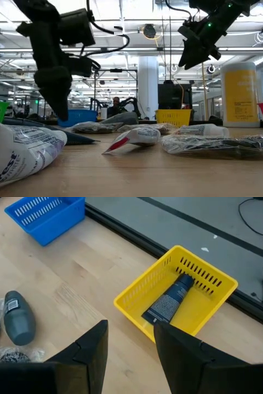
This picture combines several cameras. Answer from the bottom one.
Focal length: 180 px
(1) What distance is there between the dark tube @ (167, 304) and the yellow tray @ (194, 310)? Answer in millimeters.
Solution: 47 mm
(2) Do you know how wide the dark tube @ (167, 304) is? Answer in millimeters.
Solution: 34 mm
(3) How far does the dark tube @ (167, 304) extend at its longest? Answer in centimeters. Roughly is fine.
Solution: 10 cm
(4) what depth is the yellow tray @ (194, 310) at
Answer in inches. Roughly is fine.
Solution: 12 in
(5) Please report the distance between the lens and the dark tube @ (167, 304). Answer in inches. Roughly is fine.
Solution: 12 in
